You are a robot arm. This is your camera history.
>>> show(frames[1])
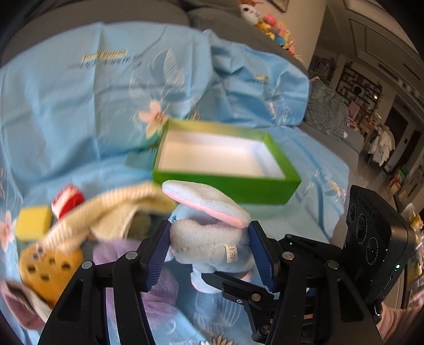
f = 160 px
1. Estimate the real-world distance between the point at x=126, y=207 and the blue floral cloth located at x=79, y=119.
Approximately 223 mm.
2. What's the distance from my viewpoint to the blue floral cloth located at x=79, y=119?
Approximately 229 mm.
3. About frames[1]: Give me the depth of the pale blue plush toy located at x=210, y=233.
Approximately 107 mm.
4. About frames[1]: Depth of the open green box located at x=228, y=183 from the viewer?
Approximately 260 mm.
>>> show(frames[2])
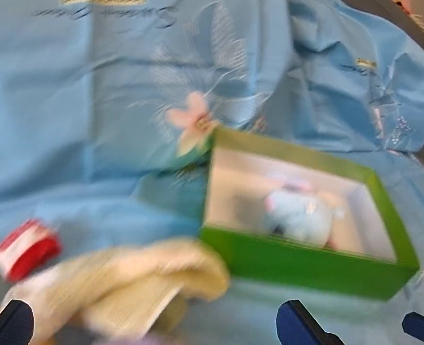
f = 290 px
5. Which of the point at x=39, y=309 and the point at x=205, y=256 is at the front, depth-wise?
The point at x=39, y=309.
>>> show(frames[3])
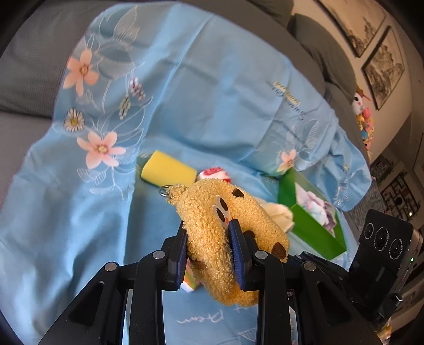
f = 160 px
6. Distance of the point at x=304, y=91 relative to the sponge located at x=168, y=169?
Approximately 440 mm.
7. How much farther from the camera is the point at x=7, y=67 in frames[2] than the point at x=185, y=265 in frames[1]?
44 mm.
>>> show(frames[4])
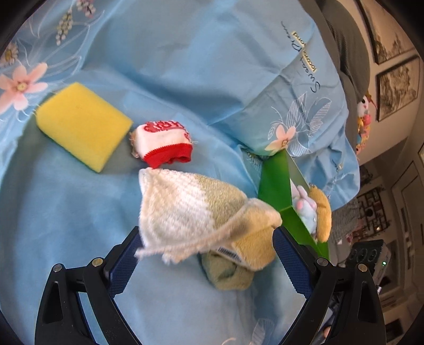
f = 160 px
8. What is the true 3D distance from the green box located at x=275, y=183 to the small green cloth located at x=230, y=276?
Approximately 192 mm.
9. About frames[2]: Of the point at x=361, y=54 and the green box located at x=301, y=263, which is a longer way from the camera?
The point at x=361, y=54.
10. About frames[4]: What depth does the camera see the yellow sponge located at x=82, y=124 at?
Approximately 103 mm.
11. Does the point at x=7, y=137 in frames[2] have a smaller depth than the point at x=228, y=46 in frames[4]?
No.
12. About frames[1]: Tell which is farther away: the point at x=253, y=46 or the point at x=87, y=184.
The point at x=253, y=46.
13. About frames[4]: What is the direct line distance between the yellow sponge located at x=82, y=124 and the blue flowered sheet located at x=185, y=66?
Approximately 158 mm.
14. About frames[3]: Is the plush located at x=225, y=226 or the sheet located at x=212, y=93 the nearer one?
The plush.
